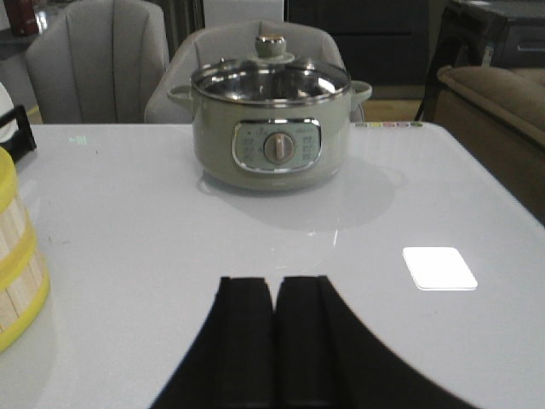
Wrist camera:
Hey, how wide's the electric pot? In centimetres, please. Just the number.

25.7

